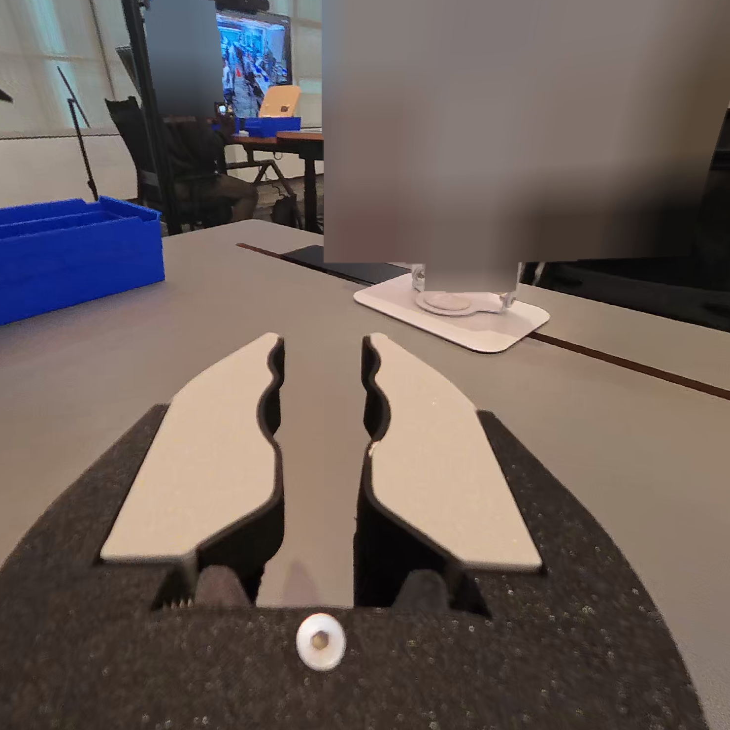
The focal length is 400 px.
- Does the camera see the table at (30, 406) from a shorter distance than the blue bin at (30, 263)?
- Yep
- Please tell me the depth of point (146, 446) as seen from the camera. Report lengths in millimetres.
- 77 mm
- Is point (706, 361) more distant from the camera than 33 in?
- Nope
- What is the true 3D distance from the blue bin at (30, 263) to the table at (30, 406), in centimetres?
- 22.5 cm
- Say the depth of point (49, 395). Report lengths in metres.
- 0.343 m
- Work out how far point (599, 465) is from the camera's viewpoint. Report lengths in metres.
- 0.322 m
